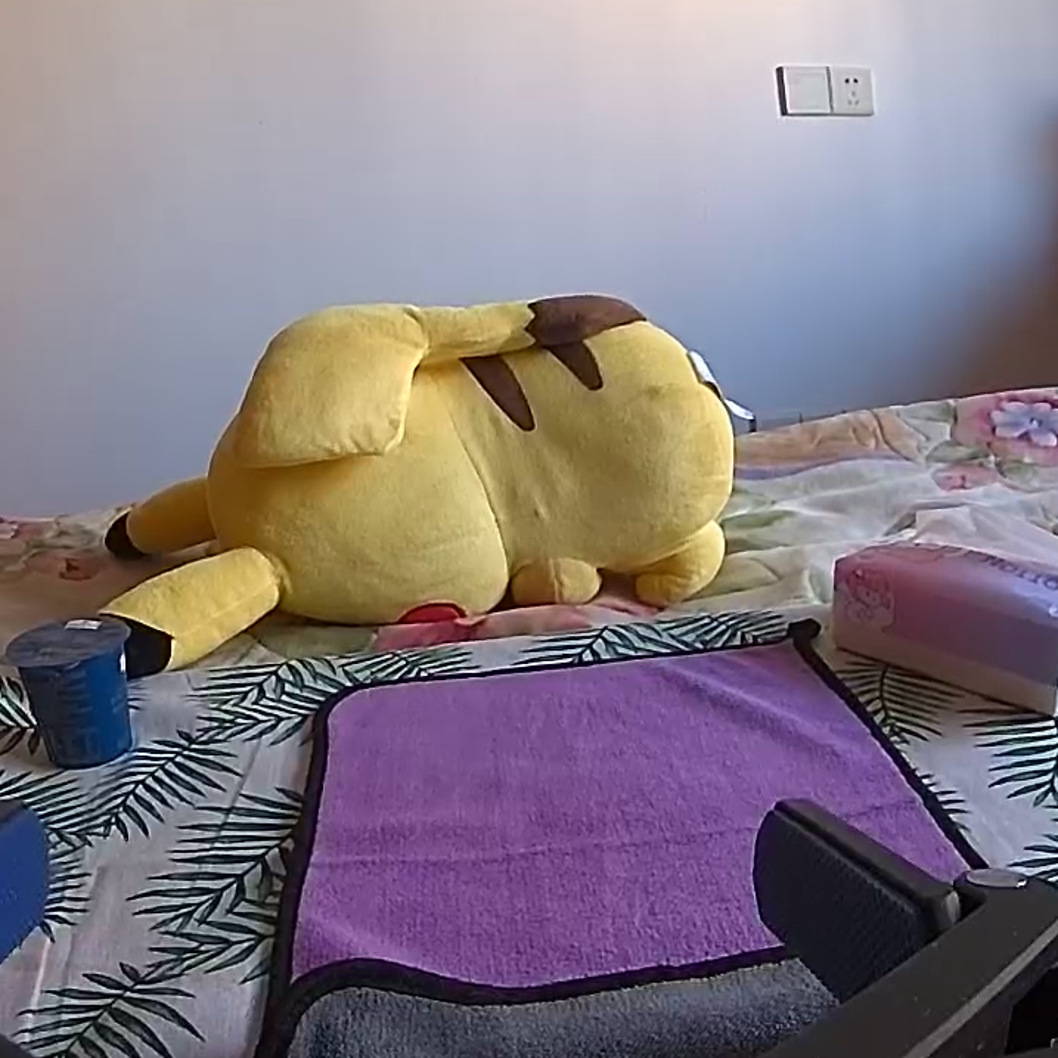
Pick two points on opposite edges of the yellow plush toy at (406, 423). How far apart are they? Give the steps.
Real span ≈ 21.7 cm
Endpoints: (390, 305), (431, 603)
Span in the image = √((431 - 390)² + (603 - 305)²) = 301 px
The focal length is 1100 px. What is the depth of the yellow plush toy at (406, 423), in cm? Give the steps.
Distance = focal length × real span / span in the image = 1100 × 21.7 / 301 = 79.3 cm
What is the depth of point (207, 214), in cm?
172.1
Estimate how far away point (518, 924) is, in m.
0.416
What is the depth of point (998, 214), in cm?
171.3
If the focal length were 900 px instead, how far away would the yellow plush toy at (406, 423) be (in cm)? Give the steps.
Distance = focal length × real span / span in the image = 900 × 21.7 / 301 = 64.9 cm
